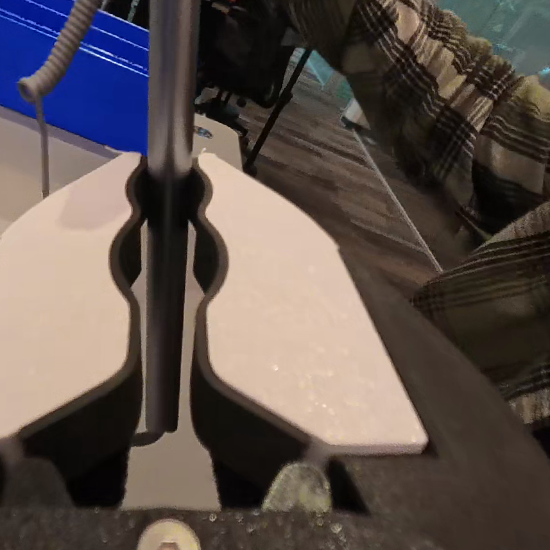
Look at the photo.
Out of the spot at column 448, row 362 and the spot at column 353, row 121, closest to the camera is the spot at column 448, row 362.
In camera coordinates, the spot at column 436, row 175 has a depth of 50.8 cm.
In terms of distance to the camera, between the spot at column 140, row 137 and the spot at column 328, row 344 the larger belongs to the spot at column 140, row 137.
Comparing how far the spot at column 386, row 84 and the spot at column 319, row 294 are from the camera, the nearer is the spot at column 319, row 294.
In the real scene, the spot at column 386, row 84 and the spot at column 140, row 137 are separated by 27.3 cm, point to point.
